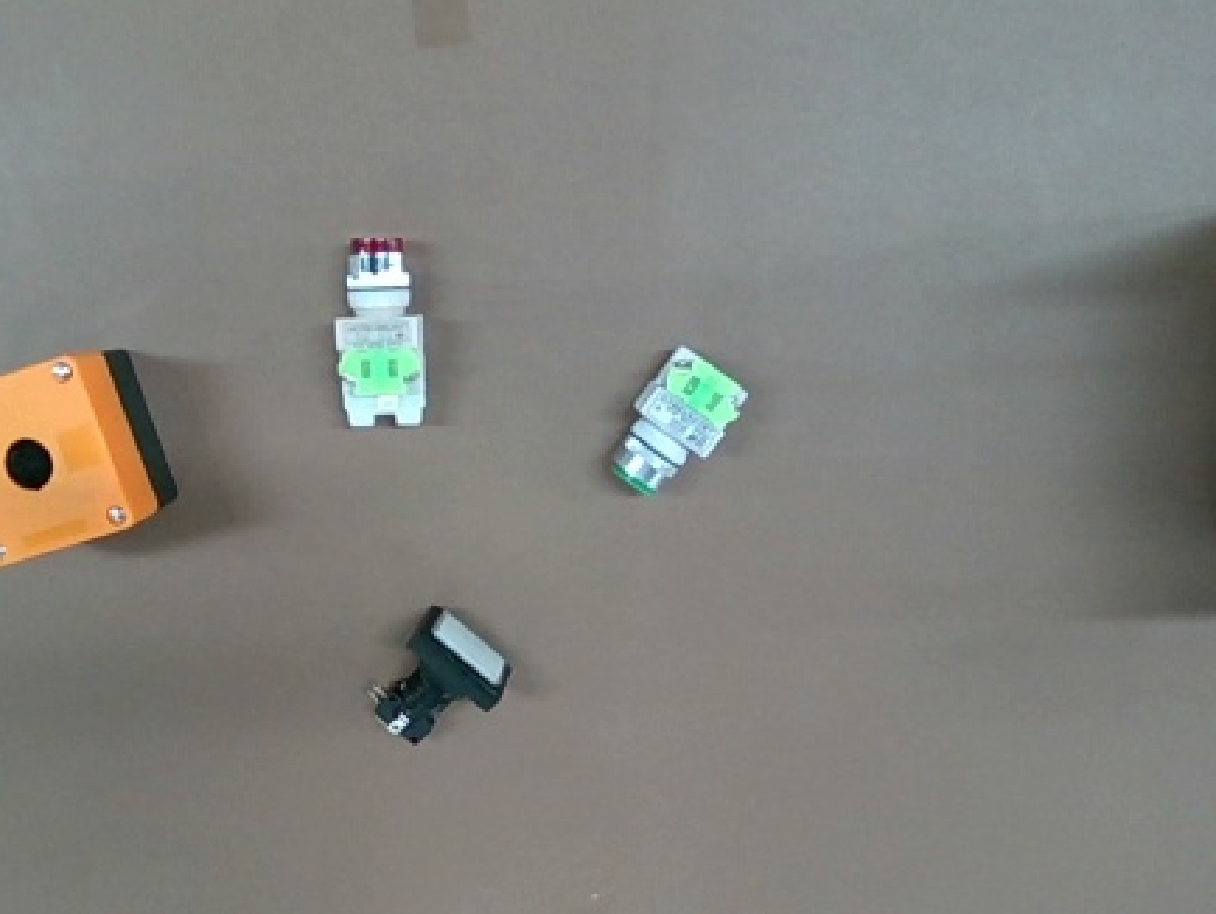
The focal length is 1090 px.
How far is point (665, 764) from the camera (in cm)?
54.6
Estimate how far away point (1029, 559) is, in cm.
51.2
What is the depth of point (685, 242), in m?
0.49
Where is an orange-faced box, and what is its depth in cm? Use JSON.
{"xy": [49, 447], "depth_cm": 45.7}
